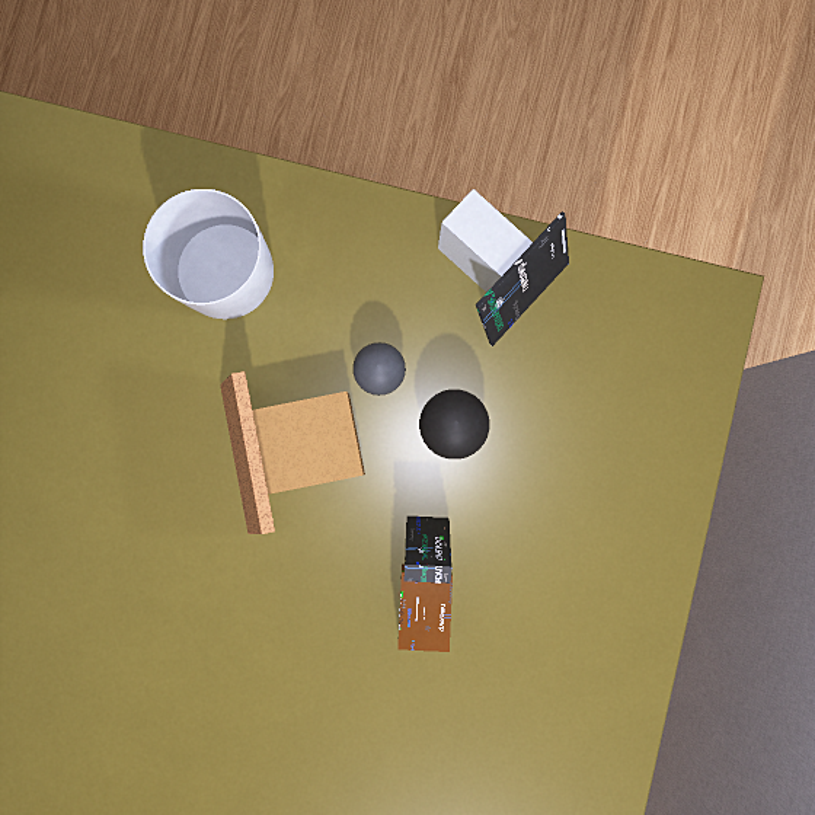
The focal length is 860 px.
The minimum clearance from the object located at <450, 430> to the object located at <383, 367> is 0.03 m.
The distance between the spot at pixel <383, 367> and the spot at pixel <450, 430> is 0.10 m.
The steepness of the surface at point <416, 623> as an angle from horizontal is 0 deg.
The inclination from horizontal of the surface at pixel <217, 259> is 0 deg.
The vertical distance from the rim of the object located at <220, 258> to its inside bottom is 0.11 m.
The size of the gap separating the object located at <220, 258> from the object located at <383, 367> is 0.12 m.
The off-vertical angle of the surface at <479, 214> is 90 deg.
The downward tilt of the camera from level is 86 deg.
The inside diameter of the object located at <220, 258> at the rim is 0.11 m.
